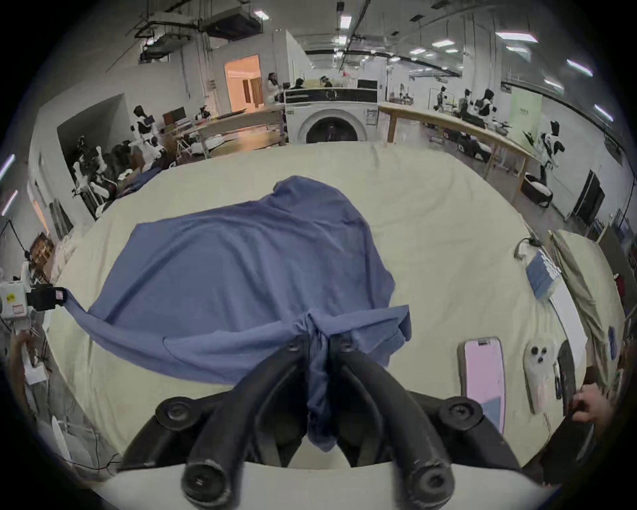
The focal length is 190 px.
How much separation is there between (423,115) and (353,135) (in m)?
0.50

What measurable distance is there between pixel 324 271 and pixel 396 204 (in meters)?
0.25

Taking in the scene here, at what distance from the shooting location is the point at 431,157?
652 mm

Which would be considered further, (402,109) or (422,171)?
(402,109)

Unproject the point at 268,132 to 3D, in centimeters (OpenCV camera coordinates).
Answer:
(-52.2, -127.5, 165.6)

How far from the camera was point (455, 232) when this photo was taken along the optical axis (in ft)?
1.09

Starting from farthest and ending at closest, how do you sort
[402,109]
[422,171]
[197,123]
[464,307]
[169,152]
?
[169,152]
[197,123]
[402,109]
[422,171]
[464,307]

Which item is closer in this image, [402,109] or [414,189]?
[414,189]

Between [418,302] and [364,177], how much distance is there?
1.234 feet

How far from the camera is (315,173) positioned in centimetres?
51.8

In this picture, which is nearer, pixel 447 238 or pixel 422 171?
pixel 447 238

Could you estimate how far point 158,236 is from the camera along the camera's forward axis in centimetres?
35.5

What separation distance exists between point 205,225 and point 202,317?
21.5cm

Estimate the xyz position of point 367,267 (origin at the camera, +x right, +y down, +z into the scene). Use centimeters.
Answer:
(7.1, 1.8, 26.8)

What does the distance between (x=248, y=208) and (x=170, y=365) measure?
31.6 cm

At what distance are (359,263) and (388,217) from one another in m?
0.15

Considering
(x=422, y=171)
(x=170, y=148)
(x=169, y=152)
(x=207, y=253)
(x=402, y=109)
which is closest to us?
(x=207, y=253)

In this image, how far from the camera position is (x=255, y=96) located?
14.708 ft

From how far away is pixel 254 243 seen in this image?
12.33 inches

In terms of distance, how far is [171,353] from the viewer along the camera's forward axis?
0.471 ft

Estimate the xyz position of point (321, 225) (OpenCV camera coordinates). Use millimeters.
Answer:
(6, -53, 335)

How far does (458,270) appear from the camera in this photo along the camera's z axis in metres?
0.27

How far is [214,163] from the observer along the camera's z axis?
2.380 feet
